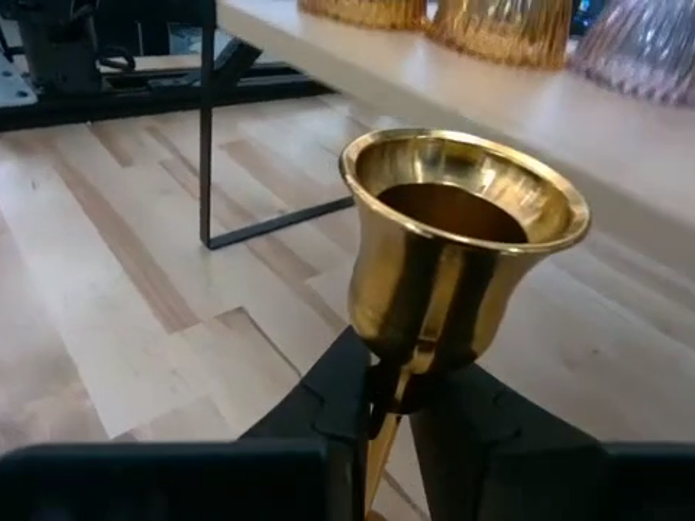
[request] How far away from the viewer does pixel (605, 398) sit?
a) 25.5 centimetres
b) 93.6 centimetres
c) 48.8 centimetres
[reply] a
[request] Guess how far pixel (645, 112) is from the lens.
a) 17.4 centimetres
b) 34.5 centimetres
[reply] a
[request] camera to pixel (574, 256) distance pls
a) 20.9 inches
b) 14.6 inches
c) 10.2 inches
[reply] b
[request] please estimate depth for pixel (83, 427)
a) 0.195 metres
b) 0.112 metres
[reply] a
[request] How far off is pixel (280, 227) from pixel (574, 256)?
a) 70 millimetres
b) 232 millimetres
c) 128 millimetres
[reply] b
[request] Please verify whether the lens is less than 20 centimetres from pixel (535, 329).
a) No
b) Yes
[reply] a
